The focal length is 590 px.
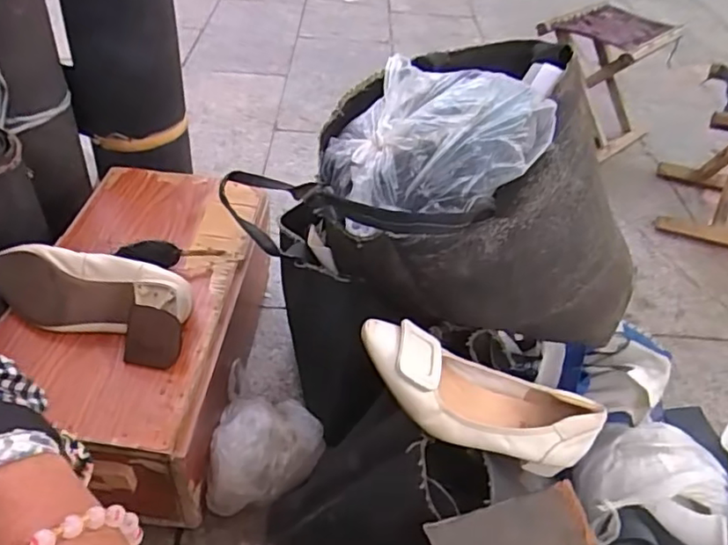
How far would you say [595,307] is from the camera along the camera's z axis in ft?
1.98

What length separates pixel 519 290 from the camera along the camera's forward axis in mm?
562

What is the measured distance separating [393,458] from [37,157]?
2.214ft

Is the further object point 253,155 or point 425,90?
point 253,155

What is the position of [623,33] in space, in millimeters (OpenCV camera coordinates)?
(472, -437, 1124)

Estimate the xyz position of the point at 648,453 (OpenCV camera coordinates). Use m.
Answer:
(0.295, 0.189, 0.644)

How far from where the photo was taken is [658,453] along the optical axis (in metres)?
0.65

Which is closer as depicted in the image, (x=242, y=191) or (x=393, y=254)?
(x=393, y=254)

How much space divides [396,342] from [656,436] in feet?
1.11

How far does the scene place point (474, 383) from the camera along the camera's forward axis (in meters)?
0.57

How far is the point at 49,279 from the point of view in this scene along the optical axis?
621 mm

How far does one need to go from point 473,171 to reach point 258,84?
1300 mm

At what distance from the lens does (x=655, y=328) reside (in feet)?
3.07

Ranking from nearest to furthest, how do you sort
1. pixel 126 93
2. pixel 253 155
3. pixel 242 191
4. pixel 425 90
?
1. pixel 425 90
2. pixel 242 191
3. pixel 126 93
4. pixel 253 155

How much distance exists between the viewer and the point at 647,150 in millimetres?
1249

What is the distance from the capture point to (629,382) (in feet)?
2.21

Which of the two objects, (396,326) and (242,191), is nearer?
(396,326)

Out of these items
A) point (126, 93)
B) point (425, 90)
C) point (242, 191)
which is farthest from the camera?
point (126, 93)

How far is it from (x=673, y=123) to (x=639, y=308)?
0.52 m

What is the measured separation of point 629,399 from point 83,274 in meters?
0.61

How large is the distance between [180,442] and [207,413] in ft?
0.45

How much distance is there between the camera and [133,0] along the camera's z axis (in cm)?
87.3

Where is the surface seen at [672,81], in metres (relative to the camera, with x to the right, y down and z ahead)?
(0.722, -0.451, 1.459)
